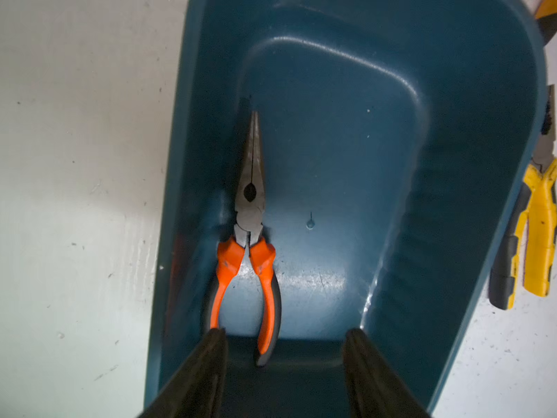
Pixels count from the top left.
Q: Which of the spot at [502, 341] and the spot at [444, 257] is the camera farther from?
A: The spot at [502, 341] is further.
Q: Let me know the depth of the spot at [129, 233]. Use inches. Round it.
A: Its depth is about 6 inches.
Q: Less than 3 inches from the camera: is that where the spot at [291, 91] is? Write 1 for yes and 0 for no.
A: 0
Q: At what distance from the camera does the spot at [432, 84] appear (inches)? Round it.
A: Its depth is about 6 inches.
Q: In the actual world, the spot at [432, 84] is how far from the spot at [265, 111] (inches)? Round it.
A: I'd say 4 inches.
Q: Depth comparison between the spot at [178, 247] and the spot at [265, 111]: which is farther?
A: The spot at [265, 111] is farther.
